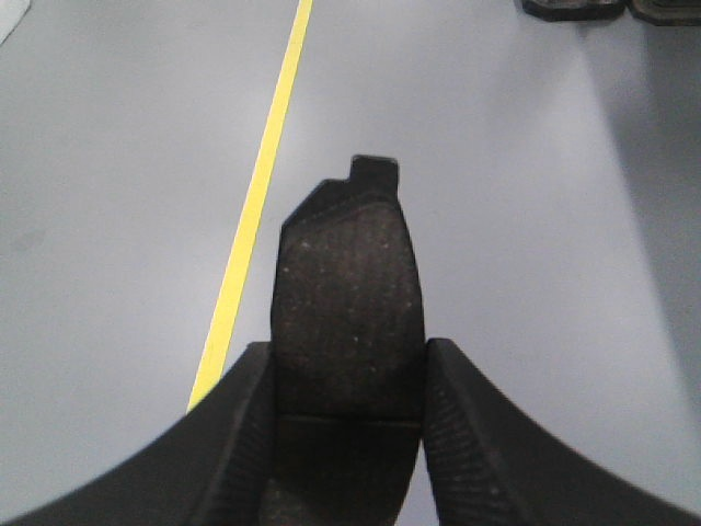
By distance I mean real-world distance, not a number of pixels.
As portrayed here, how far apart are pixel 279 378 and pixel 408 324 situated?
31 mm

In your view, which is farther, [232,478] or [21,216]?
[21,216]

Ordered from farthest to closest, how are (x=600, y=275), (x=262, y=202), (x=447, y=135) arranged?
(x=447, y=135), (x=262, y=202), (x=600, y=275)

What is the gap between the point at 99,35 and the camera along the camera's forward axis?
2148 millimetres

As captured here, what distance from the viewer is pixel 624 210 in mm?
1444

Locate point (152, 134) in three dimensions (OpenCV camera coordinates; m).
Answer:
(-0.649, -0.364, 1.747)

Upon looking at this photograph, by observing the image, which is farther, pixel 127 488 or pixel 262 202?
pixel 262 202

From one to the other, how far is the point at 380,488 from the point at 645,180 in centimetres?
162.1

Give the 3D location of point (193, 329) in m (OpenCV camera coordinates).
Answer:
(-0.381, 0.196, 1.286)

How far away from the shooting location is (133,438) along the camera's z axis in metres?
1.13

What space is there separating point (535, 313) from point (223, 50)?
4.870 feet

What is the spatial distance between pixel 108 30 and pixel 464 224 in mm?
1674

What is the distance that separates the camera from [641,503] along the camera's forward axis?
6.5 cm

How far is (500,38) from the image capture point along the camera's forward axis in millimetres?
1979

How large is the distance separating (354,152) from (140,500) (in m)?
1.43

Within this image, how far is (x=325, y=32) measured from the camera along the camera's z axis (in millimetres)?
2072

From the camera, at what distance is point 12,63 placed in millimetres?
2061

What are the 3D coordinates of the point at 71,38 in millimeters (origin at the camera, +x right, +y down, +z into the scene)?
(-1116, -824, 2144)

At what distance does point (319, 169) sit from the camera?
1.59 m

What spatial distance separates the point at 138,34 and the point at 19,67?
45.4 cm

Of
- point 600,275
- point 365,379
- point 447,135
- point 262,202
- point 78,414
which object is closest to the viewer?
point 365,379

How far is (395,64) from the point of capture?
6.285ft

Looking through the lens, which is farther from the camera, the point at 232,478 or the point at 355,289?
the point at 355,289
